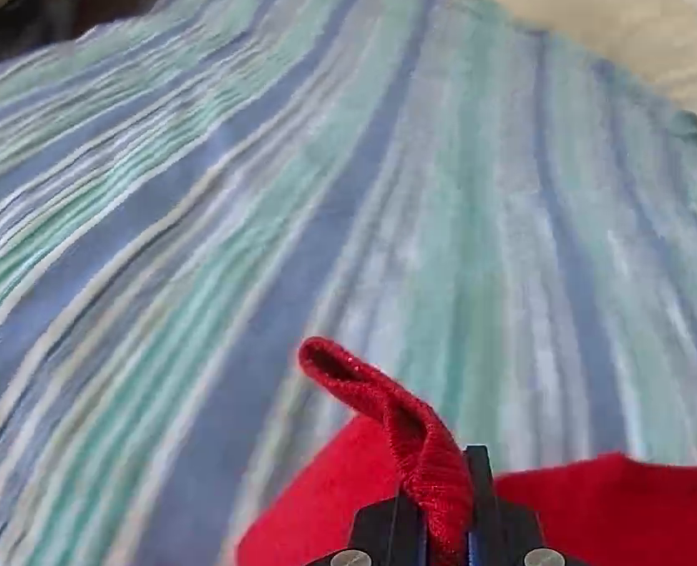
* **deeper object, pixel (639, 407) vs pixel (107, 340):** pixel (639, 407)
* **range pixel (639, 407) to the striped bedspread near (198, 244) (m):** 0.480
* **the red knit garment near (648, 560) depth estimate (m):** 0.306
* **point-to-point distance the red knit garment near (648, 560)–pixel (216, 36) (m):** 1.298
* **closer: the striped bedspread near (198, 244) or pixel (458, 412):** pixel (458, 412)
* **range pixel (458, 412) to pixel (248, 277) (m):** 0.231
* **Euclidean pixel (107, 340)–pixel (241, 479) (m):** 0.163
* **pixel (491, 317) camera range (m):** 0.521
